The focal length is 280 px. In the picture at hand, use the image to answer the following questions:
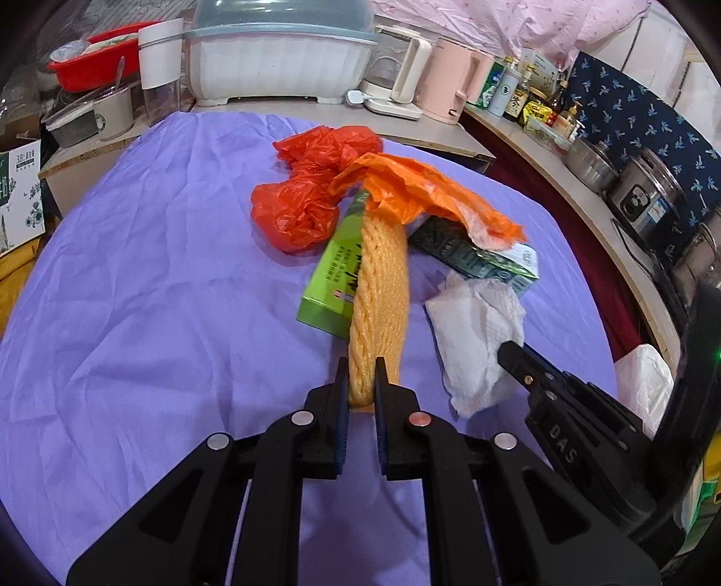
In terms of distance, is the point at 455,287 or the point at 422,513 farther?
the point at 455,287

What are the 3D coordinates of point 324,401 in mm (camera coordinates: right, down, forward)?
(-13, 37, 89)

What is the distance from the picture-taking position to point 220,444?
6.2cm

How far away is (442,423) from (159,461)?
0.145 meters

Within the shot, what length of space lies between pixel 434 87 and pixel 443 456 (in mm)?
780

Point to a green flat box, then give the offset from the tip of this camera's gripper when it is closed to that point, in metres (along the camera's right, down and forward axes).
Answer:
(335, 274), offset (-0.016, -0.046, 0.037)

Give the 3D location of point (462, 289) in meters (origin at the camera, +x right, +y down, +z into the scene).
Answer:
(0.072, -0.003, 0.190)

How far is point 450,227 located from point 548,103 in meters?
0.984

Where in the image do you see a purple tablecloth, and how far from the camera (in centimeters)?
[135, 292], 14.7 centimeters

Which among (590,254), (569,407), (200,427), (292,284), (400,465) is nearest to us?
(400,465)

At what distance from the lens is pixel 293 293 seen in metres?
0.183

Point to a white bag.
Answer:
[644,383]

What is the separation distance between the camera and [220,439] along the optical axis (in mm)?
64

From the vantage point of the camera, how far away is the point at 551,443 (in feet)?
0.278

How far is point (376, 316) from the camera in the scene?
0.119m

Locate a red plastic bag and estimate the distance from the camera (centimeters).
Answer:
(306,199), 18.8 centimeters

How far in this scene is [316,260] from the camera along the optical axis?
0.204 m

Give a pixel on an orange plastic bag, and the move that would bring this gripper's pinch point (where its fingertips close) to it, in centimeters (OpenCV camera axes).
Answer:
[418, 194], offset (2.8, -8.2, -0.5)

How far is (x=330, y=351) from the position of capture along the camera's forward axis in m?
0.167

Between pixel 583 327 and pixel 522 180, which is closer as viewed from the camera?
pixel 583 327

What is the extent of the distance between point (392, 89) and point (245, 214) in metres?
0.527

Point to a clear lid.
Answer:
(282, 16)

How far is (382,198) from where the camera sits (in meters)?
0.129
